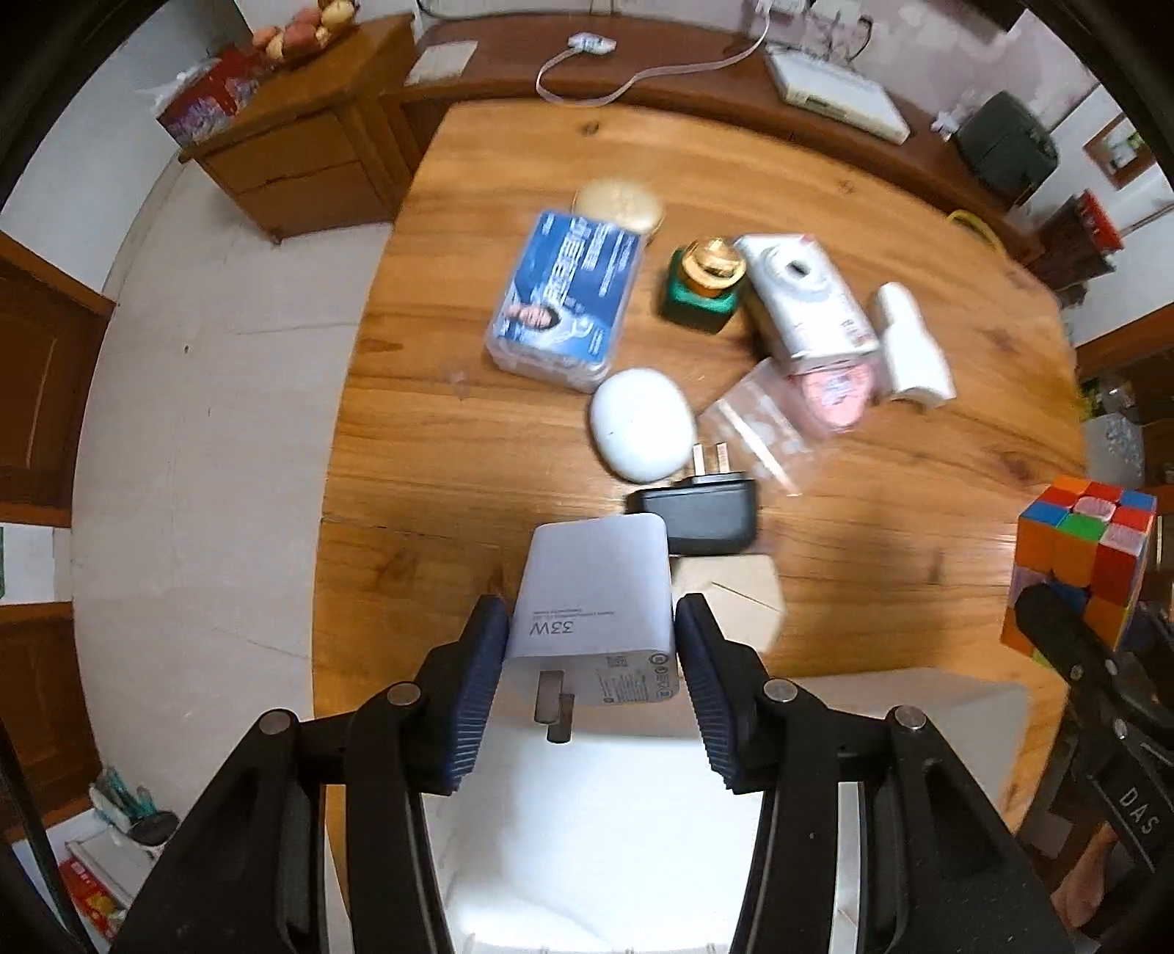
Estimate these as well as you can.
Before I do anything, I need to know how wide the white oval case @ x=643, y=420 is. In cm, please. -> Looks like 5.2cm.
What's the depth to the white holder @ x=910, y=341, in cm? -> It's 22.6cm away.
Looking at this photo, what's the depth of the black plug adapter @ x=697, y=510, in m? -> The camera is 0.208m from the black plug adapter @ x=697, y=510.
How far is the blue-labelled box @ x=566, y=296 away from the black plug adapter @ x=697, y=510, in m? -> 0.120m
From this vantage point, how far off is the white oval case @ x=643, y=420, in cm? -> It's 21.2cm away.
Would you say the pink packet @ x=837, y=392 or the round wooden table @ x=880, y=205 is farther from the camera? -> I think the round wooden table.
